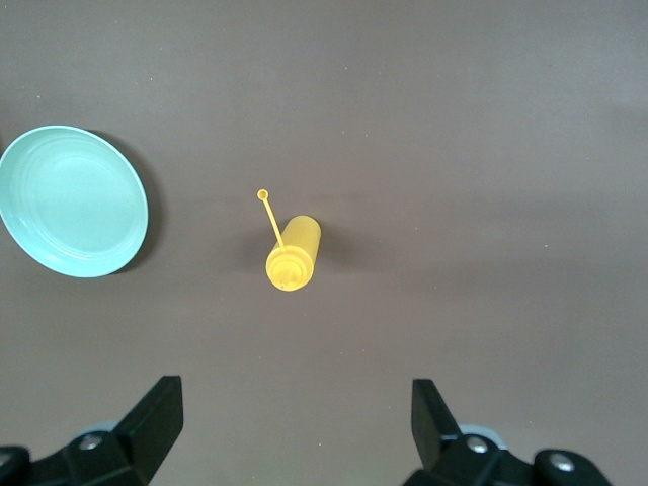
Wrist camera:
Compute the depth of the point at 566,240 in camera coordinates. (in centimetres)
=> About 50.8 centimetres.
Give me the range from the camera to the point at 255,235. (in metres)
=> About 0.526 metres.
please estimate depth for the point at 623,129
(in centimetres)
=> About 46.7 centimetres.
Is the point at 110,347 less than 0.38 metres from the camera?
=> Nope.
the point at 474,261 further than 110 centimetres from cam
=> Nope.
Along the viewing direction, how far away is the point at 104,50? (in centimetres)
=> About 46.8 centimetres.
